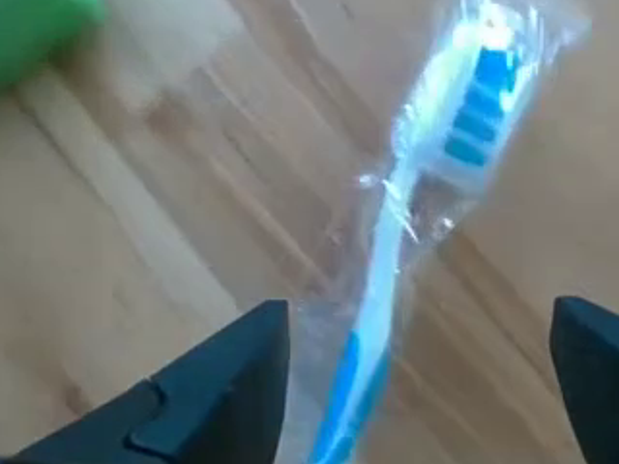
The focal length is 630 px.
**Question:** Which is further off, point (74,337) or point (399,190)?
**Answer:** point (74,337)

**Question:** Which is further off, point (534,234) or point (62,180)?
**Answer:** point (62,180)

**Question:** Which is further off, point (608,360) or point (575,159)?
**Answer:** point (575,159)

